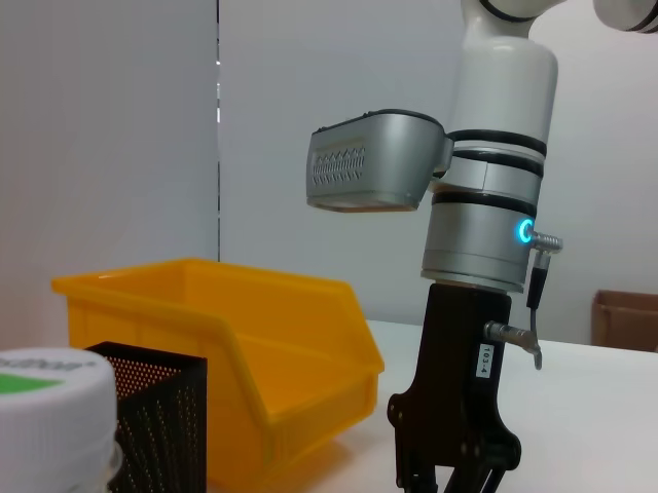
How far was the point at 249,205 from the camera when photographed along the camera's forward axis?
0.886 m

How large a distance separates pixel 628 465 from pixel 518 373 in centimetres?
19.2

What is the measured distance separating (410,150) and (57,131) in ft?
1.387

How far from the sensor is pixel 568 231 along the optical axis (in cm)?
236.3

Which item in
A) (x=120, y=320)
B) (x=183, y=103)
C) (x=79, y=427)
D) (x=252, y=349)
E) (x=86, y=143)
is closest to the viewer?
(x=79, y=427)

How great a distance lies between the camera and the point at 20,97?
548 mm

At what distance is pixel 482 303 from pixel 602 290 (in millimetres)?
2274

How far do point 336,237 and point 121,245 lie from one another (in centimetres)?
29.8

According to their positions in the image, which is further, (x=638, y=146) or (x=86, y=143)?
(x=638, y=146)

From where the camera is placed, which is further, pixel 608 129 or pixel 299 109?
pixel 608 129

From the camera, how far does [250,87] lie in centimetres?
85.9

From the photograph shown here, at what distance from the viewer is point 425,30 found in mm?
801

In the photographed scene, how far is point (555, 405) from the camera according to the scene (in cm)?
56.9

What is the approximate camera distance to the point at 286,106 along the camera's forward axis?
2.799ft

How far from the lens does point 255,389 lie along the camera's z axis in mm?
376

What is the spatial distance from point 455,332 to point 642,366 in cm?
46.6

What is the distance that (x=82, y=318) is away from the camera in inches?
18.37

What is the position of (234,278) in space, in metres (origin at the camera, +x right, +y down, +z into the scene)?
(-0.076, 0.026, 0.544)

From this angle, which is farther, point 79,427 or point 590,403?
point 590,403

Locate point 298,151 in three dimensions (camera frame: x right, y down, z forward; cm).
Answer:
(-3.2, -13.5, 85.9)

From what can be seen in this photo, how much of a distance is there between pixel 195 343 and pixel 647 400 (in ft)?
1.415

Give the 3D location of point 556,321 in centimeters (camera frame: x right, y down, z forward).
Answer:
(90.2, 28.0, 242.7)

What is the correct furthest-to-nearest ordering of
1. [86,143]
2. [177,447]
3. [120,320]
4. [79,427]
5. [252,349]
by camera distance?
[86,143], [252,349], [120,320], [177,447], [79,427]
